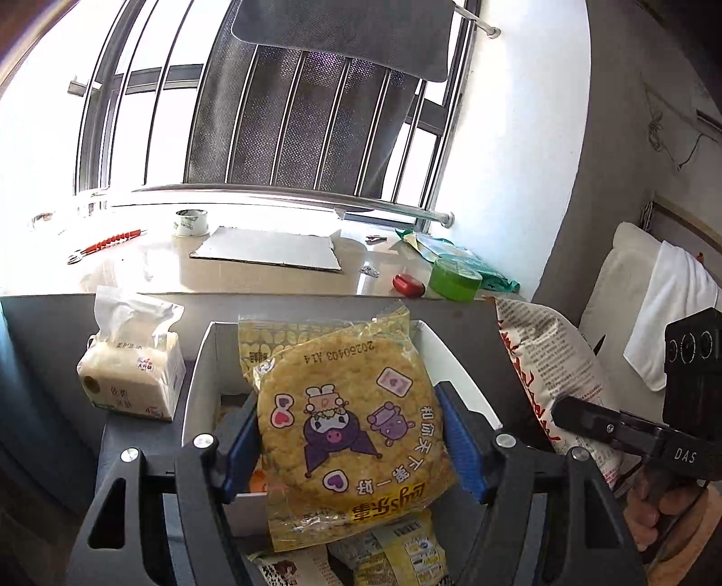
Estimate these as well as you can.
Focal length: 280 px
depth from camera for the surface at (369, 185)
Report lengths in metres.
0.788 m
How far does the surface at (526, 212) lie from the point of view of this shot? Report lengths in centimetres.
62.0 cm
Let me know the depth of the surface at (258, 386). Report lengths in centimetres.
10.3 cm
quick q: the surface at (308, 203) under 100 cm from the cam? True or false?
True
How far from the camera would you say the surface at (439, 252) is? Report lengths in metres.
0.689 m
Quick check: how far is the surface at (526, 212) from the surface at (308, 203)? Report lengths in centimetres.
61.7 cm
